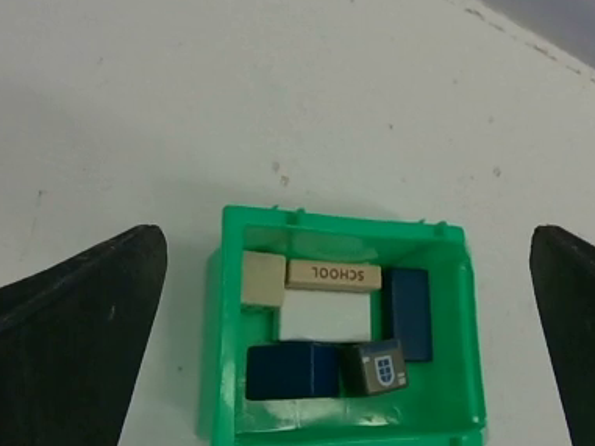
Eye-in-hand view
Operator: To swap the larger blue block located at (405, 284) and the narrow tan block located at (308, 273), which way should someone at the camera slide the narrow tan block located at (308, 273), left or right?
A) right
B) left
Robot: A
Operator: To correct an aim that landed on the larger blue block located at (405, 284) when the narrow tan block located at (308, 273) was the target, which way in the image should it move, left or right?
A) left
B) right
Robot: A
